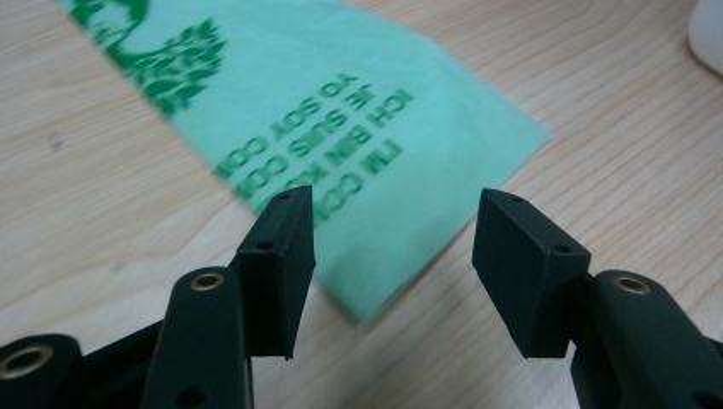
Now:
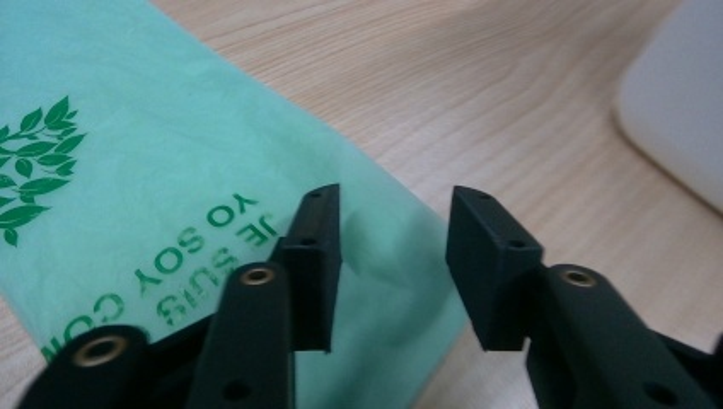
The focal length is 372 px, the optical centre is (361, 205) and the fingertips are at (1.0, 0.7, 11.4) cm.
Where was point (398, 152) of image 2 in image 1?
[490, 69]
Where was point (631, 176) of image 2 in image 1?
[702, 89]
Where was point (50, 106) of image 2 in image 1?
[199, 24]
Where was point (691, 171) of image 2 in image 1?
out of view
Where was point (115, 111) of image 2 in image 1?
[247, 25]
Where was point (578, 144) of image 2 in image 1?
[651, 63]
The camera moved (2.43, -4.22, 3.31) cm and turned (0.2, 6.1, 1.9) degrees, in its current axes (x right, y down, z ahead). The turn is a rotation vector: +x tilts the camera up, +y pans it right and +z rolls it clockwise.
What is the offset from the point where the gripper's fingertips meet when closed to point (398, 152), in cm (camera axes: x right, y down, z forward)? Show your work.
Match in image 1: (490, 69)
Lens distortion: small
Corrected for the turn = (490, 69) rotated by (-0.2, -6.1, -1.9) degrees = (443, 71)
Shift in y = 71 − 152 = -81 px
Pixels from centre = 71 − 205 = -134 px
Depth = (focal length × move down − pixels from centre × move ahead) / shift = (372 × (-4.22) − (-134) × 3.31) / (-81) = (-1569.84 − (-443.54)) / (-81) = -1126.3 / (-81) = 13.9 cm
Right of the camera = (x − centre x) × depth / focal length = (398 − 361) × 13.9 / 372 = 1.4 cm
Down from the camera = (y − centre y) × depth / focal length = (152 − 205) × 13.9 / 372 = -2.0 cm
From the fingertips = (right, down, depth) − fingertips = (1.4, -2.0, 13.9) − (1.0, 0.7, 11.4) = (0.4, -2.7, 2.5) cm
Between the fingers? no
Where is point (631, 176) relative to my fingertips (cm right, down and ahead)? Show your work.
Match in image 1: (702, 89)
Lens distortion: small
Corrected for the turn = (702, 89) rotated by (-0.2, -6.1, -1.9) degrees = (632, 90)
Shift in y = 90 − 176 = -86 px
Pixels from centre = 90 − 205 = -115 px
Depth = (focal length × move down − pixels from centre × move ahead) / shift = (372 × (-4.22) − (-115) × 3.31) / (-86) = (-1569.84 − (-380.65)) / (-86) = -1189.19 / (-86) = 13.8 cm
Right of the camera ≈ 10.2 cm
Down from the camera ≈ -1.1 cm
From the fingertips = (right, down, depth) − fingertips = (10.2, -1.1, 13.8) − (1.0, 0.7, 11.4) = (9.2, -1.8, 2.4) cm
Between the fingers? no
